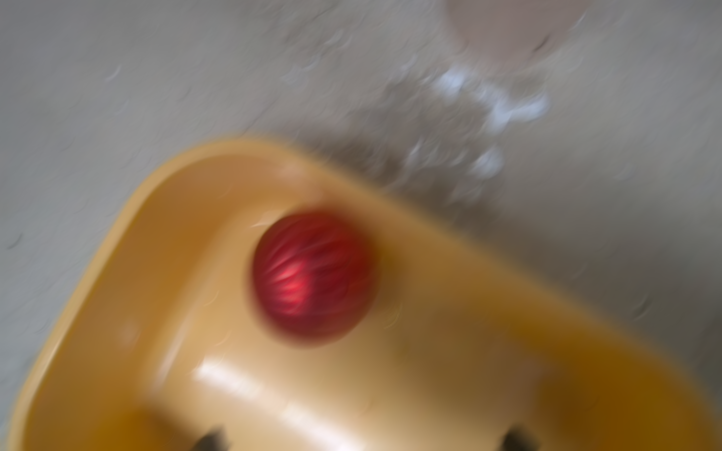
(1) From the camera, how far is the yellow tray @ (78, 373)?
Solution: 141 millimeters
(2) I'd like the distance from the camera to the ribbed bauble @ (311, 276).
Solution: 146 millimeters
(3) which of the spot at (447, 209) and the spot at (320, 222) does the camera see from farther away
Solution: the spot at (447, 209)
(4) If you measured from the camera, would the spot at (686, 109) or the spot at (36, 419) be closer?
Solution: the spot at (36, 419)
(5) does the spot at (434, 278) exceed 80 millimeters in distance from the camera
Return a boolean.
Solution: true
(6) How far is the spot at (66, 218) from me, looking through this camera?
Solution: 203 millimeters
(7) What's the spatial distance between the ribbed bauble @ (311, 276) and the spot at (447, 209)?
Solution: 94 millimeters
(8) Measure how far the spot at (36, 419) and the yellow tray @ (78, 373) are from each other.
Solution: 18 millimeters
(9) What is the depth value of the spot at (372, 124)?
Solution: 212 millimeters
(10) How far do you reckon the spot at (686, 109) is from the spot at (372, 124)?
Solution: 182 millimeters
